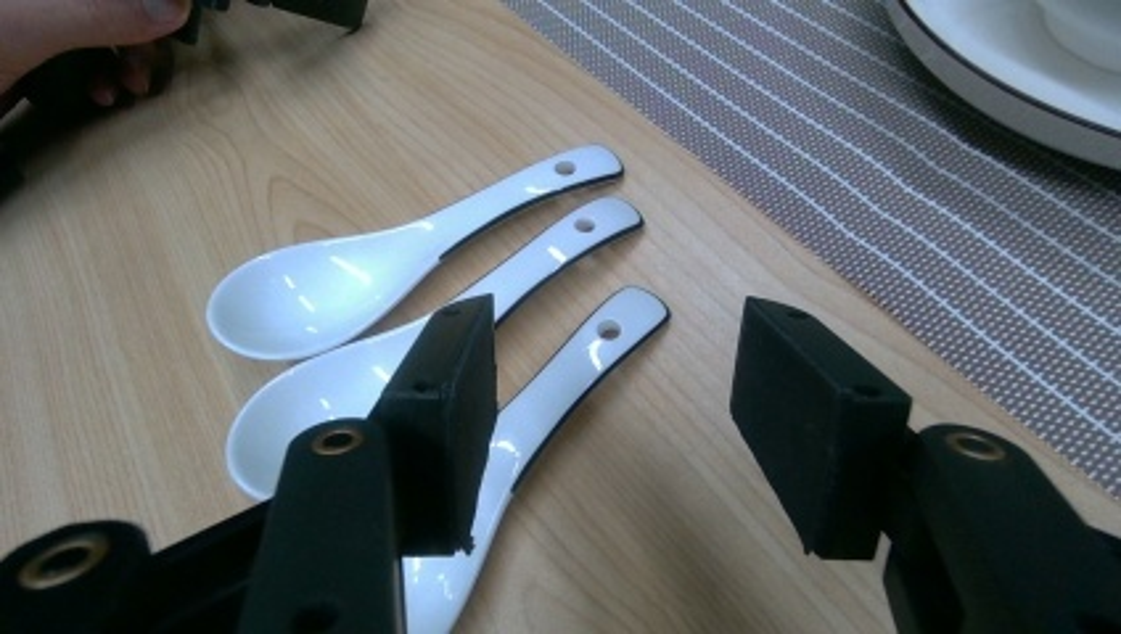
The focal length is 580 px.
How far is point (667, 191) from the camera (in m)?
0.191
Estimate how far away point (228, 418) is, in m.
0.177
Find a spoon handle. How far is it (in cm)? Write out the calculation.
Location: (582, 165)
Endpoints: (433, 236), (610, 153)
Apparent size = √((610 − 433)² + (236 − 153)²) = 195 px
Actual size ≈ 6.6 cm
Depth = focal length × actual size ÷ apparent size = 580 × 6.6 ÷ 195 = 19.6 cm
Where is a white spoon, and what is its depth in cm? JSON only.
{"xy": [305, 297], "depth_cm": 17.8}
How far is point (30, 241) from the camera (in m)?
0.228
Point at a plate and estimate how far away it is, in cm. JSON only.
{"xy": [987, 46], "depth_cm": 18.8}
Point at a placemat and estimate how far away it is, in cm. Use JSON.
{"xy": [963, 220], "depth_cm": 17.0}
